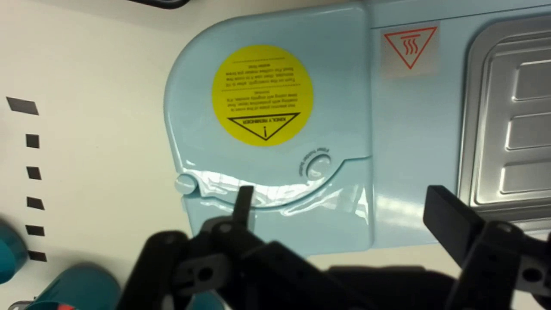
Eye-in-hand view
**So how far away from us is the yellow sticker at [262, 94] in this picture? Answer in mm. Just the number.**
198

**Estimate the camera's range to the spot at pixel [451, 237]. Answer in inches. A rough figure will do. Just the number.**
5

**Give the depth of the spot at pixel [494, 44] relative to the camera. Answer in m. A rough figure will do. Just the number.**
0.19

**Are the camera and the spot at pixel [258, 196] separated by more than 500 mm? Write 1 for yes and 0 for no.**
0

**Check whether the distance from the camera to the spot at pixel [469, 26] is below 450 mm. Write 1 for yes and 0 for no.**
1

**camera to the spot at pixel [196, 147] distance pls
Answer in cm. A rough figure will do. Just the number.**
21

